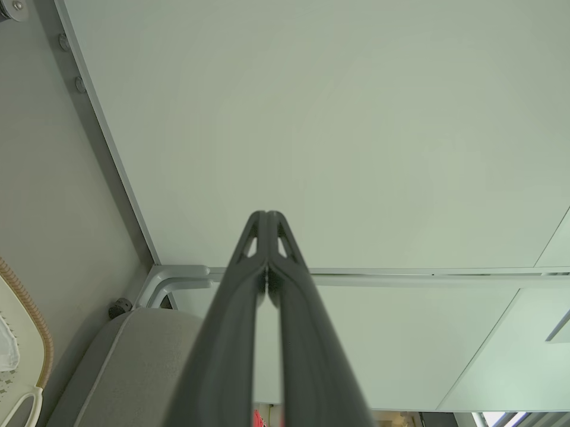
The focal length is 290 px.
Along the viewing direction, how far away is the basket at [29, 319]?
I'd estimate 14.5 inches.
What depth does the camera see the point at [100, 216] at?
Depth: 28.2 inches.
Which of the point at [215, 31] and the point at [172, 156] is the camera farther from?
Probably the point at [172, 156].
How far from the camera would you say the point at [487, 211] is?
30.1 inches or so.
Which one is farther, camera-wise: the point at [173, 29] or the point at [142, 222]?
Farther: the point at [142, 222]
